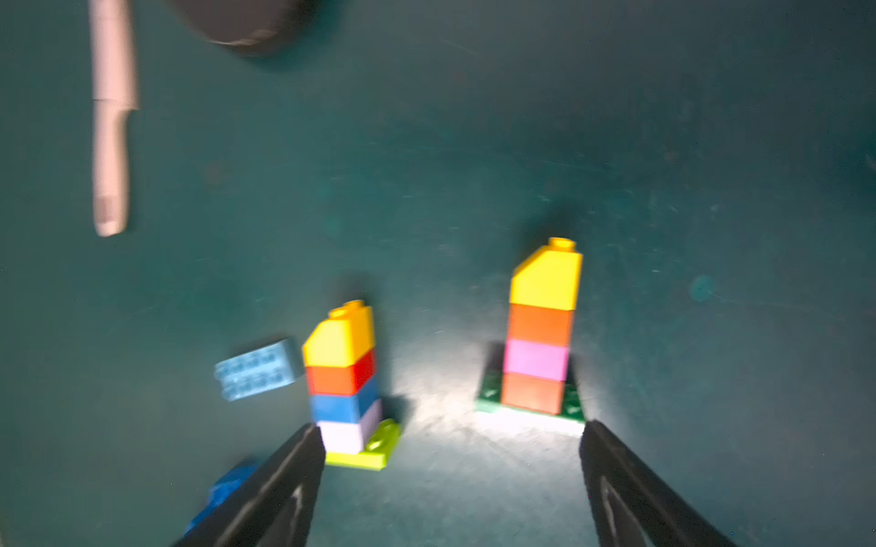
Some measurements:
Suppose the lilac brick at <536, 359> is rotated so it points at the blue brick at <333, 407>. Does it then point left or right in the camera's view?
Left
After rotating the image 180 degrees, would the blue brick at <333, 407> be shown higher than the top yellow brick at <545, 280>?
Yes
Rotate this picture by 180°. Which side is the top yellow brick at <545, 280> on relative to the blue brick at <333, 407>, left or right?
Left
